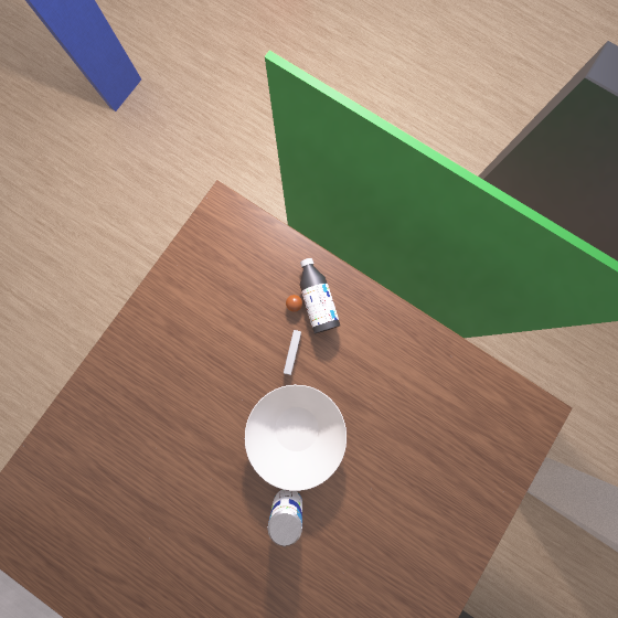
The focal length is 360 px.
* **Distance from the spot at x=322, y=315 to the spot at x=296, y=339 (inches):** 3.4
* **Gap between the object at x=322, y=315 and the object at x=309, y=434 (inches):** 4.8
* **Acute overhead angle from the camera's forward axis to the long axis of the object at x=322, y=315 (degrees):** 21
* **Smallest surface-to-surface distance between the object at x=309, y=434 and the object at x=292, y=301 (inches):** 6.8
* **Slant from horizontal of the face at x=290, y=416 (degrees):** 0
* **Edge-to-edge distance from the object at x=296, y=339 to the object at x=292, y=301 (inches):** 1.7
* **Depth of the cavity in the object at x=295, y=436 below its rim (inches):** 3.0
